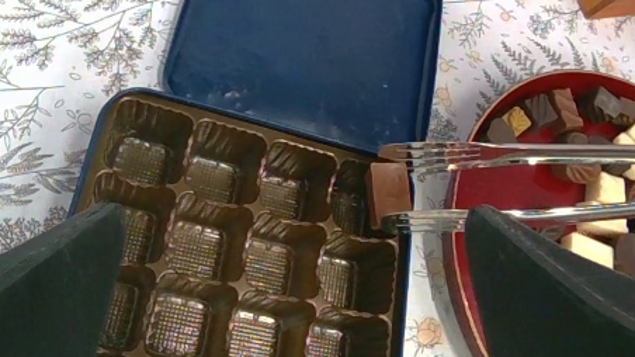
If you stood in front of the camera looking at it, would the red plate at pixel column 513, row 186 be on your right?
no
Seen from the wrist camera, if the arm fetches the chocolate at pixel column 634, row 256 and brings it back to the gripper's starting point, is the trip back a move to the left?
yes
